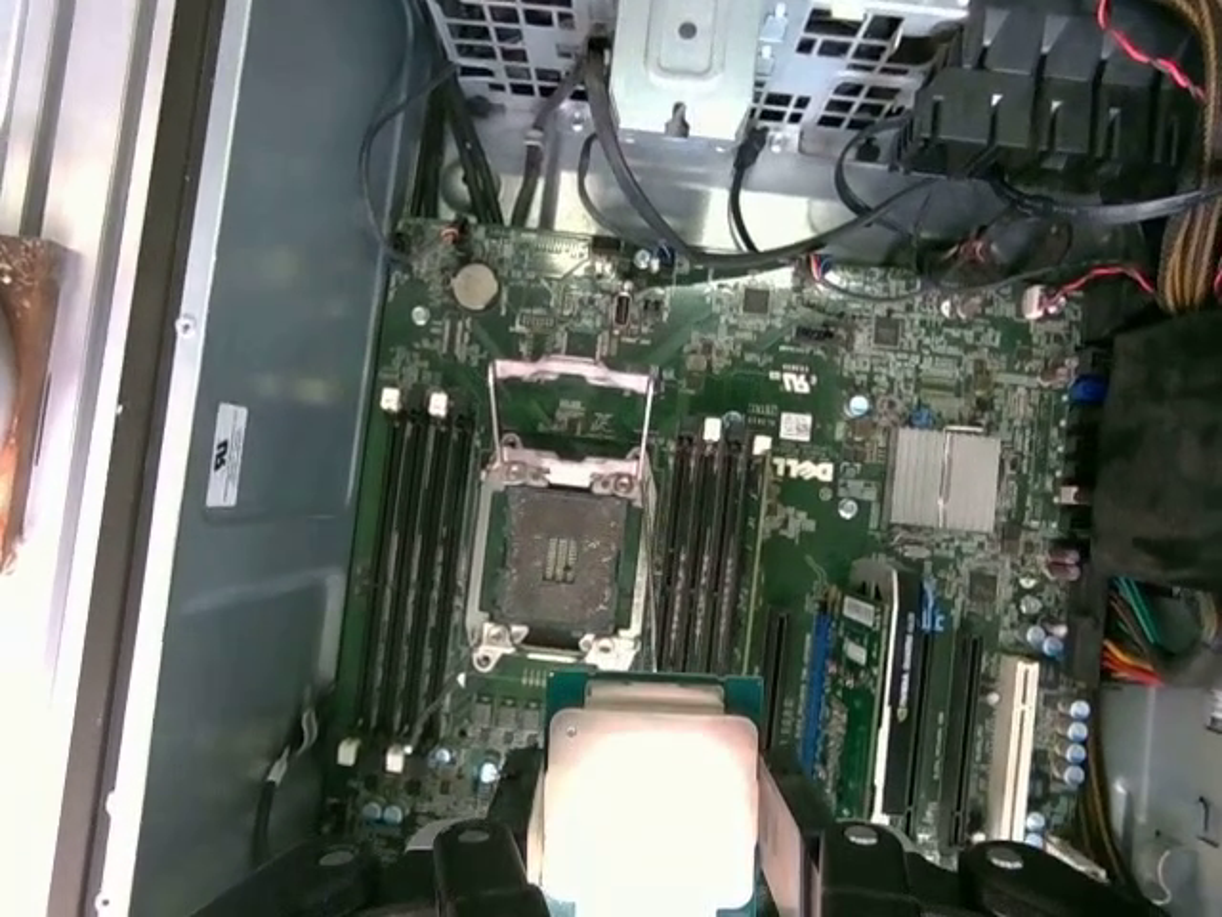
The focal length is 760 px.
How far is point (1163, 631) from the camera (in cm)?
28.2
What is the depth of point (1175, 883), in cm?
27.9
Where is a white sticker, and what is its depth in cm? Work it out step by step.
Pixel: (231, 415)
Edges: (220, 506), (232, 406)
Span in the image = √((232 - 220)² + (506 - 406)²) = 101 px
Actual span ≈ 3.0 cm
Depth = focal length · actual span / span in the image = 760 · 3.0 / 101 = 22.6 cm
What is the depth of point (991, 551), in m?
0.325
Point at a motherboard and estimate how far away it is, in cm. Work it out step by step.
Pixel: (787, 478)
Edges: (356, 531), (1063, 590)
Span in the image = √((1063 - 356)² + (590 - 531)²) = 709 px
Actual span ≈ 30.6 cm
Depth = focal length · actual span / span in the image = 760 · 30.6 / 709 = 32.8 cm
